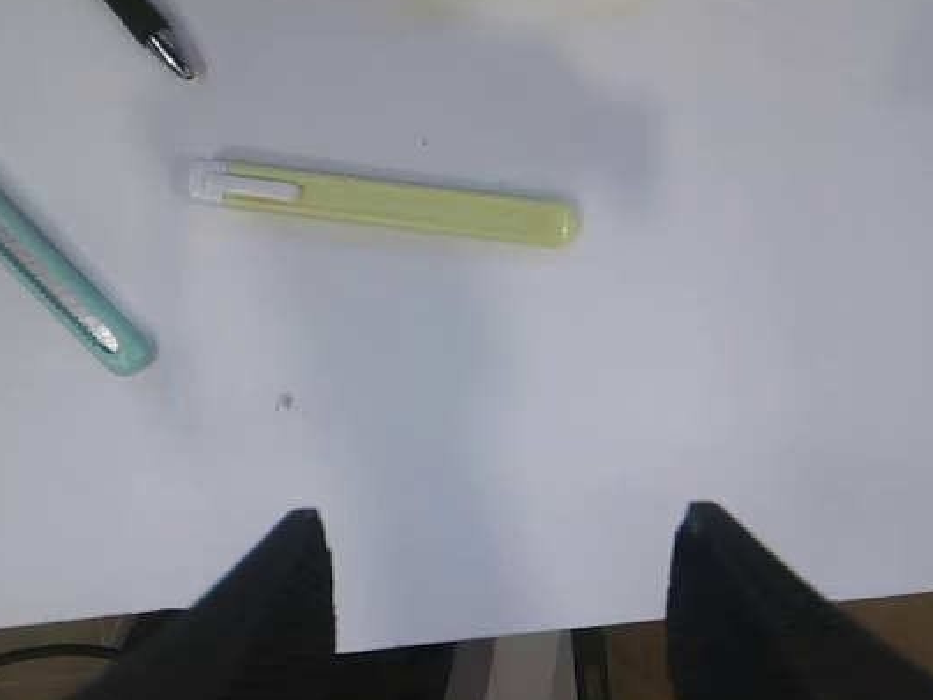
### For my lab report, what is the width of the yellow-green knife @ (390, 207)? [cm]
approximately 1.5 cm

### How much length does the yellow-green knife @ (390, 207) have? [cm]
approximately 12.7 cm

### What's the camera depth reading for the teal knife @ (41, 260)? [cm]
approximately 30.0 cm

